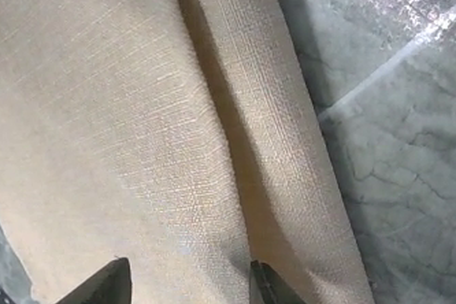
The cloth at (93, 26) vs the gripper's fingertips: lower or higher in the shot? The cloth at (93, 26) is higher in the shot.
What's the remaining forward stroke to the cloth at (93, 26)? Close to 3.0 inches.
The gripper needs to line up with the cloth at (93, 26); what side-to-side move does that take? Best guess: 1.3 inches to the left.
